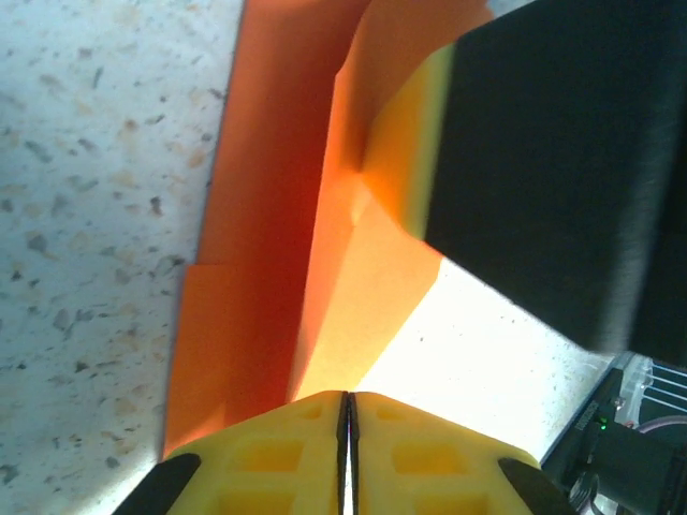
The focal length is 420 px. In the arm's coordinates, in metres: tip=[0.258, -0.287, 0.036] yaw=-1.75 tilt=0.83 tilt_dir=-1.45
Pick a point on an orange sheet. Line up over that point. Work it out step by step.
Orange sheet: pixel (244, 358)
Going straight down, the gripper lands at: (280, 369)
Error right in the image ≈ -0.010 m
Error up in the image ≈ 0.007 m
Image right, in the arm's axes = (cos(yaw), sin(yaw)) = (cos(-1.75), sin(-1.75)) = (-0.178, -0.984)
Image up, in the arm's axes = (-sin(yaw), cos(yaw)) = (0.984, -0.178)
Move = error right × image right + error up × image up = -0.010 × (-0.178, -0.984) + 0.007 × (0.984, -0.178) = (0.009, 0.009) m
Target = tip + move = (0.258, -0.287) + (0.009, 0.009) = (0.267, -0.278) m
Length of the move = √(0.009² + 0.009²) = 0.013 m
Lined up before moving (within 0.02 m)? 0.013 < 0.02, so yes
